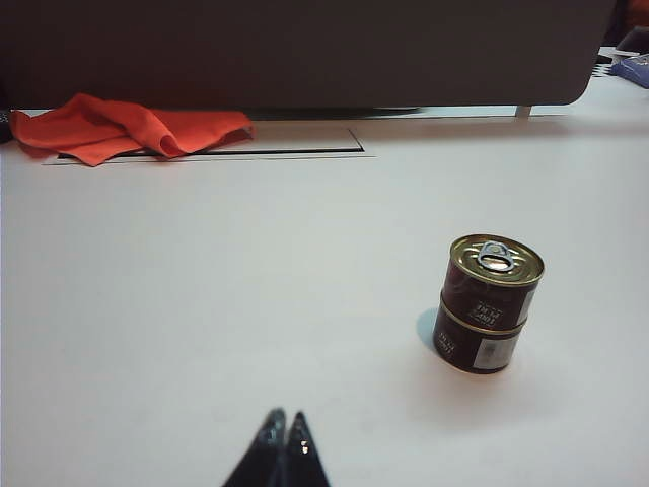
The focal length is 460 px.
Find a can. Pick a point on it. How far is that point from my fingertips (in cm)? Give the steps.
Where the fingertips would meet: pixel (288, 429), depth ~ 9.5 cm
Can: pixel (494, 273), depth ~ 26.2 cm
Ahead = object depth - fingertip depth = 26.2 - 9.5 = 16.7 cm
Right of the fingertips ~ 10.1 cm
Down from the fingertips ~ -2.2 cm
Straight-line distance = sqrt(ahead**2 + right**2 + down**2) = sqrt(16.7**2 + 10.1**2 + (-2.2)**2) = 19.6 cm
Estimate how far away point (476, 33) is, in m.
0.671
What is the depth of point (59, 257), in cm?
37.6
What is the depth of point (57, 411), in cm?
25.5
